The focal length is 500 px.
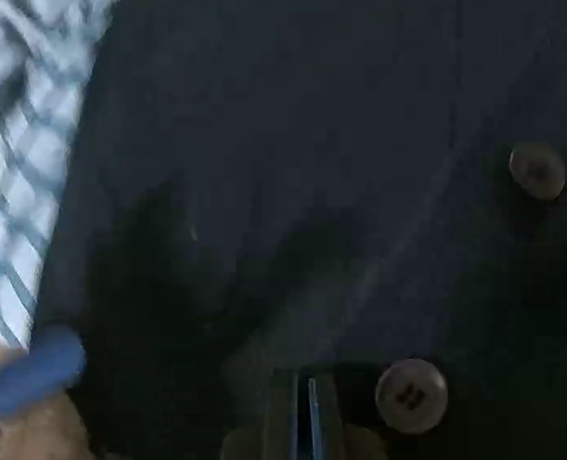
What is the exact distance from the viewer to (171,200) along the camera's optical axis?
0.914 feet

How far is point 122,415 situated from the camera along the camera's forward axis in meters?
0.27

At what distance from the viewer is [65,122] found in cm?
36.1

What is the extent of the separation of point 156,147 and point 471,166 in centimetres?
18.4

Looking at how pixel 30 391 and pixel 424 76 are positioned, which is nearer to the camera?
pixel 30 391

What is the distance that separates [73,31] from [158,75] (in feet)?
0.48

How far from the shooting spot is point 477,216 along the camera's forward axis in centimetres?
19.7

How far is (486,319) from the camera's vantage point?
186mm

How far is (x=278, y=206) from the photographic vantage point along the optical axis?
0.24 metres

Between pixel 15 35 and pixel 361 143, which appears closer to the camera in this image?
pixel 361 143

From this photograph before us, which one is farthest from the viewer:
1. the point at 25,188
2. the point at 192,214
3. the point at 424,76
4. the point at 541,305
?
the point at 25,188

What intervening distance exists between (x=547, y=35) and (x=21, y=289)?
39.7 centimetres

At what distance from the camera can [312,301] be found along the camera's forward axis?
0.23m

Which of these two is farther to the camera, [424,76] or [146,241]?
[146,241]

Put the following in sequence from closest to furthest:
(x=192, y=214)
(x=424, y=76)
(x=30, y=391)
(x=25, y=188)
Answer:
(x=30, y=391)
(x=424, y=76)
(x=192, y=214)
(x=25, y=188)

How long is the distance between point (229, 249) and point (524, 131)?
0.505 feet

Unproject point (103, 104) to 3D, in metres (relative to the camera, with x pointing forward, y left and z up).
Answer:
(0.329, 0.128, 0.090)

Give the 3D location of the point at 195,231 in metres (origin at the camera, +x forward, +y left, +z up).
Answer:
(0.267, 0.048, -0.001)

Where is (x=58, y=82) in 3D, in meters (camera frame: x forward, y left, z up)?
(0.383, 0.193, 0.128)

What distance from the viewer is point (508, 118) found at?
0.20 m

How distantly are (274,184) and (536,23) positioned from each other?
15.4cm

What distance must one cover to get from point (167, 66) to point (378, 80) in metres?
0.14

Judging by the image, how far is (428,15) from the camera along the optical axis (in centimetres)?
23.0
